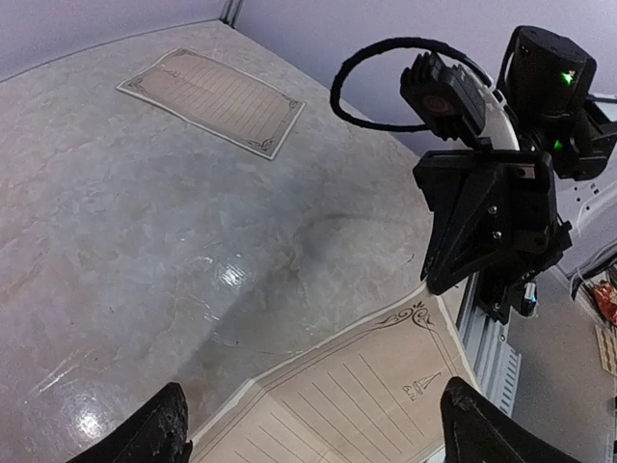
> how far r the fingers from the green light near <569, 76>
(Unit: centimetres) Digits only.
25.6
